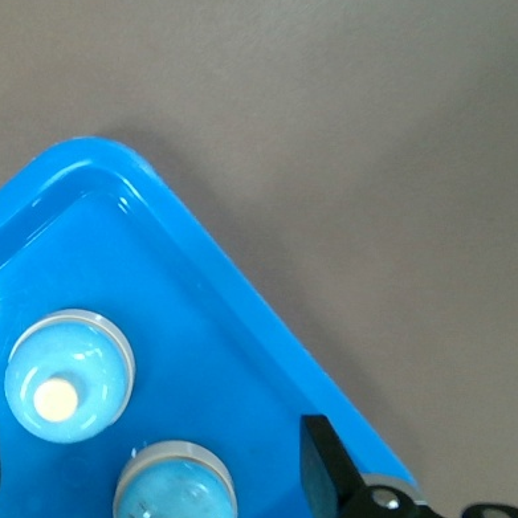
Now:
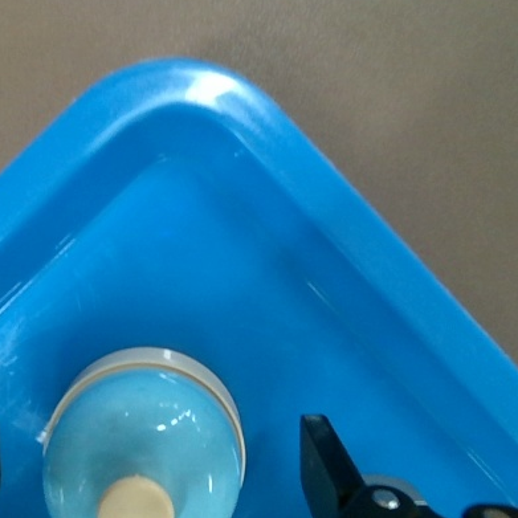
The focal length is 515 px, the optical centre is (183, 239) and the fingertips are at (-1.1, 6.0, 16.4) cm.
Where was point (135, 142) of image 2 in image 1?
[71, 184]
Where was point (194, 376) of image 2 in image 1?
[104, 329]
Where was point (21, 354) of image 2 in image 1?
out of view
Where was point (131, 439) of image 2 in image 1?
[60, 359]
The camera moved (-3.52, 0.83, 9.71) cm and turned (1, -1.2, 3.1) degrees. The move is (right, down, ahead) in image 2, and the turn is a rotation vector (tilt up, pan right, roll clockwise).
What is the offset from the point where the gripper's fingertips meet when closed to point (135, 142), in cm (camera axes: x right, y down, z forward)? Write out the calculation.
Match in image 1: (71, 184)
Lens distortion: small
Without the rotation = (71, 184) rotated by (-1, 1.2, -3.1) degrees = (80, 199)
Disparity in y = 199 − 142 = 57 px
Pixels from centre = 199 − 239 = -40 px
Depth = (focal length × move down − pixels from centre × move ahead) / disparity = (515 × 0.83 − (-40) × 9.71) / 57 = (427.45 − (-388.4)) / 57 = 815.85 / 57 = 14.3 cm
Right of the camera = (x − centre x) × depth / focal length = (135 − 183) × 14.3 / 515 = -1.3 cm
Down from the camera = (y − centre y) × depth / focal length = (142 − 239) × 14.3 / 515 = -2.7 cm
From the fingertips = (right, down, depth) − fingertips = (-1.3, -2.7, 14.3) − (-1.1, 6.0, 16.4) = (-0.2, -8.7, -2.1) cm
Between the fingers? no
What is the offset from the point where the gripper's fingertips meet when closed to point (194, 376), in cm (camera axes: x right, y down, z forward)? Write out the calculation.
Match in image 1: (104, 329)
Lens distortion: small
Without the rotation = (104, 329) rotated by (-1, 1.2, -3.1) degrees = (120, 342)
Disparity in x = 120 − 194 = -74 px
Pixels from centre = 120 − 183 = -63 px
Depth = (focal length × move right − pixels from centre × move ahead) / disparity = (515 × (-3.52) − (-63) × 9.71) / (-74) = (-1812.8 − (-611.73)) / (-74) = -1201.07 / (-74) = 16.2 cm
Right of the camera = (x − centre x) × depth / focal length = (194 − 183) × 16.2 / 515 = 0.3 cm
Down from the camera = (y − centre y) × depth / focal length = (376 − 239) × 16.2 / 515 = 4.3 cm
From the fingertips = (right, down, depth) − fingertips = (0.3, 4.3, 16.2) − (-1.1, 6.0, 16.4) = (1.4, -1.7, -0.2) cm
Between the fingers? maybe
